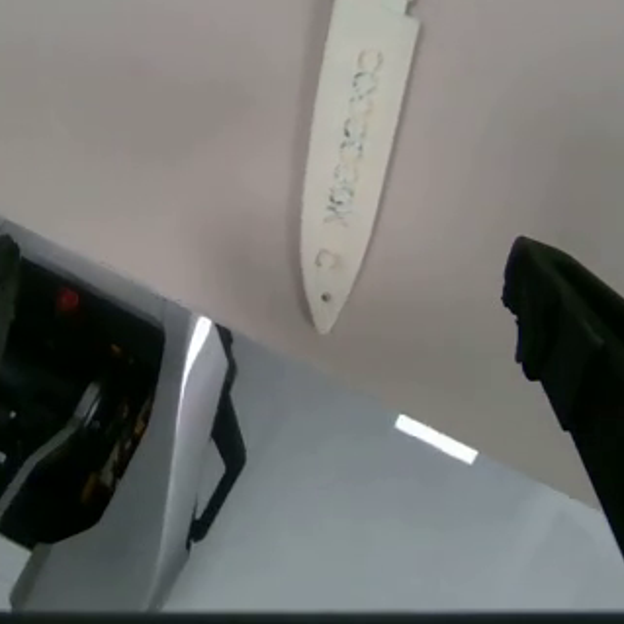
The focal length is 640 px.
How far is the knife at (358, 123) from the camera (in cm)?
19.6
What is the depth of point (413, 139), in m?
0.196
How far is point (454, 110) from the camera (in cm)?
19.4
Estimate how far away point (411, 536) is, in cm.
96.4
